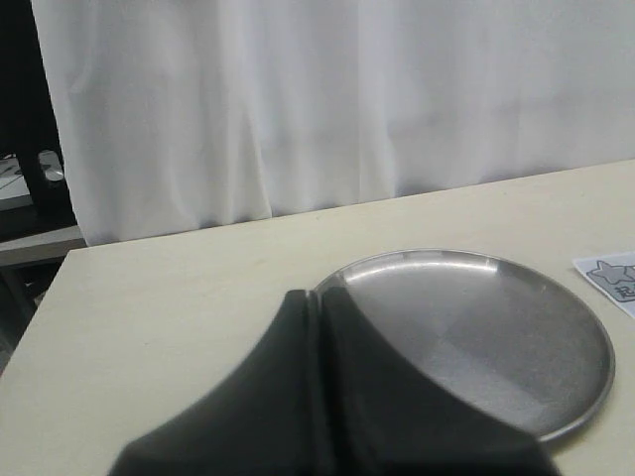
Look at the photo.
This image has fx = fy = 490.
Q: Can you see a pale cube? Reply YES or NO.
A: NO
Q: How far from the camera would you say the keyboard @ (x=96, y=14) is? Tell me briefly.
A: This photo doesn't show any keyboard.
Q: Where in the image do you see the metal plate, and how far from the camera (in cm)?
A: (x=556, y=398), 35.1 centimeters
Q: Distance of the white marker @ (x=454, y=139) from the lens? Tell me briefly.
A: I can't spot any white marker.
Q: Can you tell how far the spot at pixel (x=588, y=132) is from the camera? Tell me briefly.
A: 73.9 centimeters or so.
